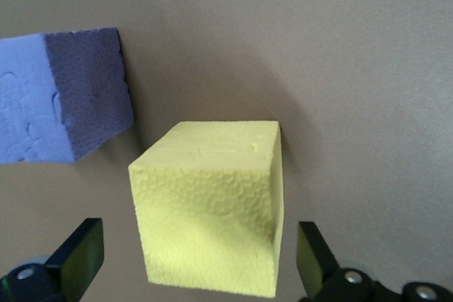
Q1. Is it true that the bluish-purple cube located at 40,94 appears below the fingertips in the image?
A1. No.

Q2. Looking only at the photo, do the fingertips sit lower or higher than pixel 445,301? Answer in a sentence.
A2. The fingertips are higher in the photo.

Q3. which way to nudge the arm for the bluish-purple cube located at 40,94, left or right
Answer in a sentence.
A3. Relative to the gripper, the bluish-purple cube located at 40,94 is on the left.

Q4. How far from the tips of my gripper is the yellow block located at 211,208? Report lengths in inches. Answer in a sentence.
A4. The distance from the fingertips to the yellow block located at 211,208 is 1.6 inches.

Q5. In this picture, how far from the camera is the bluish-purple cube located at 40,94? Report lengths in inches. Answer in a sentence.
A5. The picture puts the bluish-purple cube located at 40,94 at a depth of 5.5 inches.

